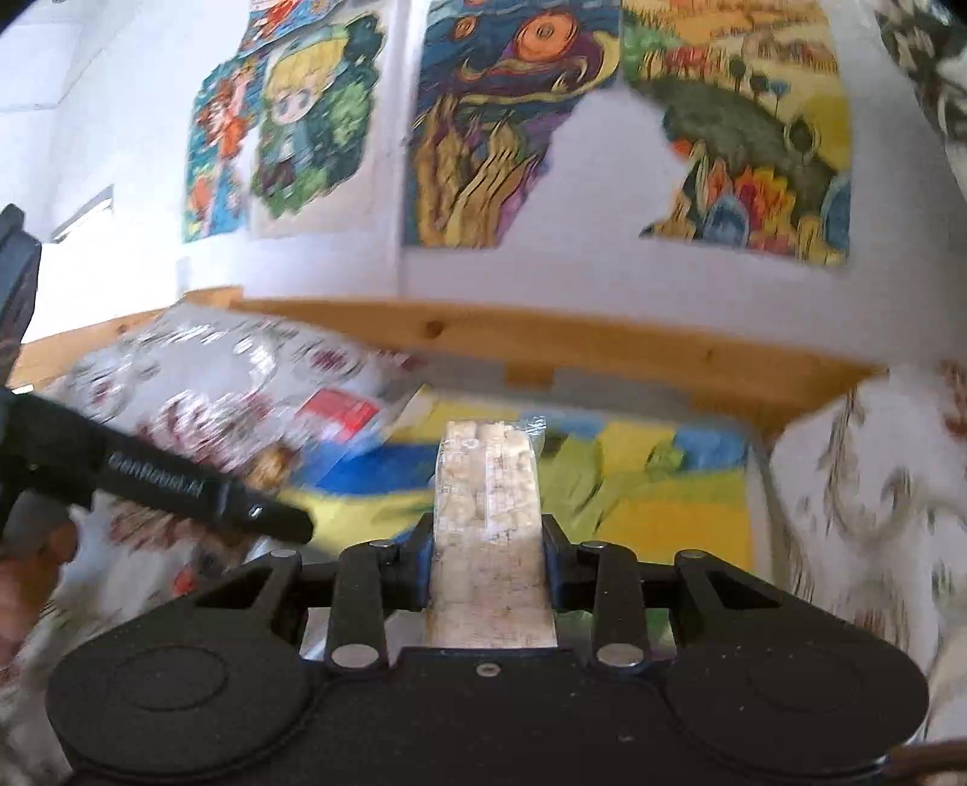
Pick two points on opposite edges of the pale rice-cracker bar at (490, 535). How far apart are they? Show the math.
Actual span ≈ 3.0 cm
Endpoints: (434, 535), (542, 535)
Span in the image = 542 - 434 = 108 px
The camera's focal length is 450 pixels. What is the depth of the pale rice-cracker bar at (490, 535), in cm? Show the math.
Depth = focal length × actual span / span in the image = 450 × 3.0 / 108 = 12.5 cm
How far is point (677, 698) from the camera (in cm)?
4.5
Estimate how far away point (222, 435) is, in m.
0.360
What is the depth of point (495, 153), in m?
0.466
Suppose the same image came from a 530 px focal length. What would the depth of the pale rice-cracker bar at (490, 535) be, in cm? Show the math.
Depth = focal length × actual span / span in the image = 530 × 3.0 / 108 = 14.7 cm
